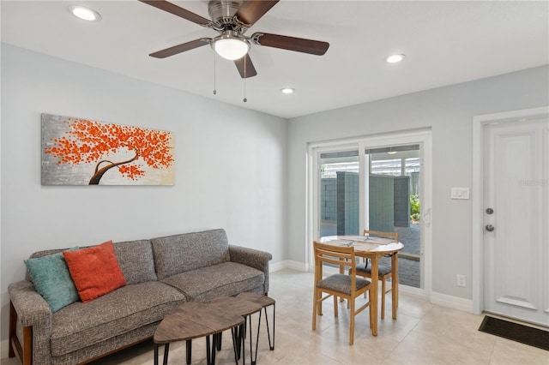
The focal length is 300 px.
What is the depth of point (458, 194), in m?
3.289
